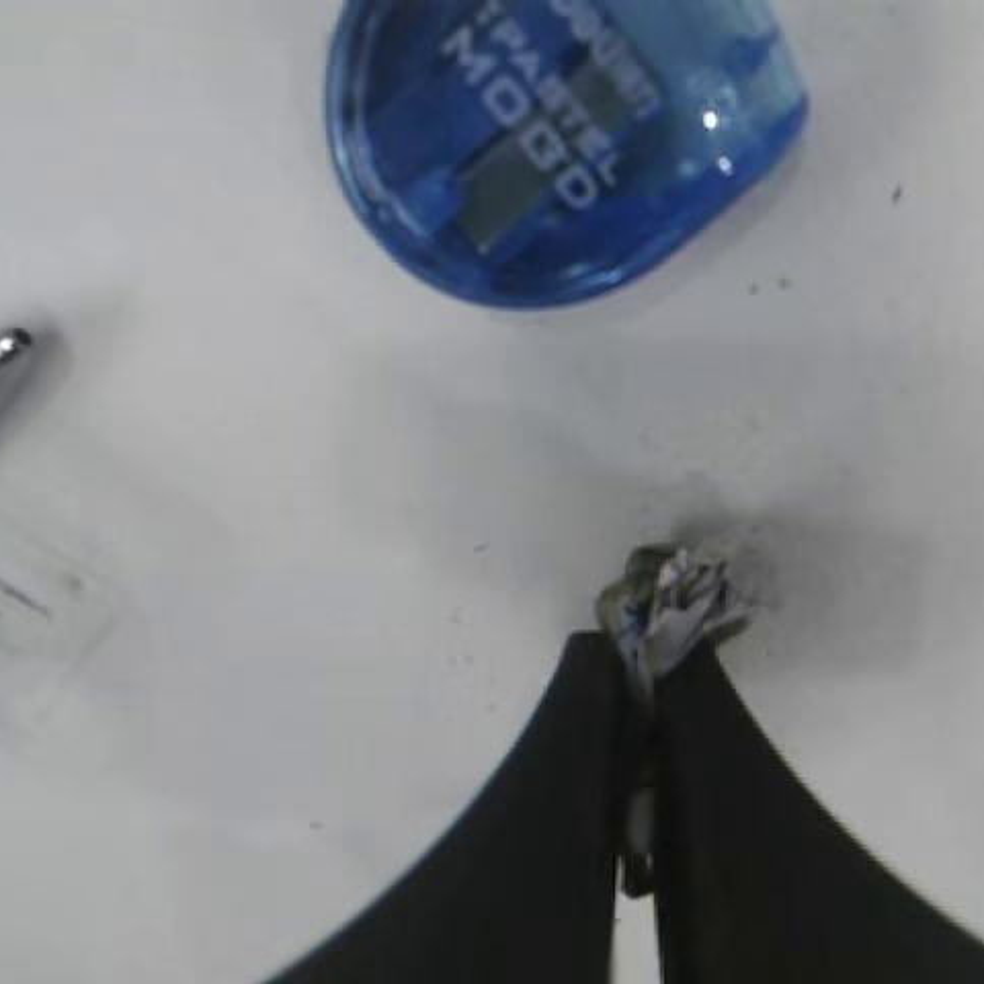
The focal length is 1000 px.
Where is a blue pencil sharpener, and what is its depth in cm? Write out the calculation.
Pixel: (566, 146)
Opposite edges: (331, 154), (784, 154)
Size in the image = 784 − 331 = 453 px
Physical size ≈ 4.0 cm
Depth = focal length × physical size / size in the image = 1000 × 4.0 / 453 = 8.8 cm
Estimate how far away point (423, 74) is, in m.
0.085
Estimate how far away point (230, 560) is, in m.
0.121
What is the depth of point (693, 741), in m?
0.091
